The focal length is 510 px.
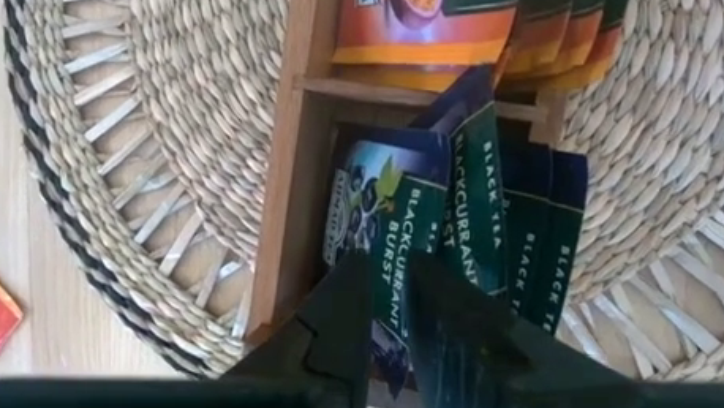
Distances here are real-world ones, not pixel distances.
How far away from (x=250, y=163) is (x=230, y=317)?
6.7cm

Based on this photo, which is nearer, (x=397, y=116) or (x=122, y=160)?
(x=397, y=116)

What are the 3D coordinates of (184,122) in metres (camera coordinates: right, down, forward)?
(-0.075, -0.034, 0.213)

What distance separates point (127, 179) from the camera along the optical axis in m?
0.222

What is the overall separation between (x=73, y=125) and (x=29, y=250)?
0.069 m

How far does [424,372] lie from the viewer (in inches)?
3.55

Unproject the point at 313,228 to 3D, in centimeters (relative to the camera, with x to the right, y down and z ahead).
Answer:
(-1.6, 0.8, 16.7)

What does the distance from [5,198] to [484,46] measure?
239mm

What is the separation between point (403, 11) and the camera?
141 millimetres

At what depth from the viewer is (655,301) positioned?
7.37 inches

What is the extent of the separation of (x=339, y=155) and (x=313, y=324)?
0.092m

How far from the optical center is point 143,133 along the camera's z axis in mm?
218

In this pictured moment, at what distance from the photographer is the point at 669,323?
18.8cm

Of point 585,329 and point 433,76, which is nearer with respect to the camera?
point 433,76

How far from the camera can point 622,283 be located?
0.620ft

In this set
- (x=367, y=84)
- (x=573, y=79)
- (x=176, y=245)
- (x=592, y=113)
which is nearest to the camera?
(x=573, y=79)

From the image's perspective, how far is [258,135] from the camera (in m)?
0.208
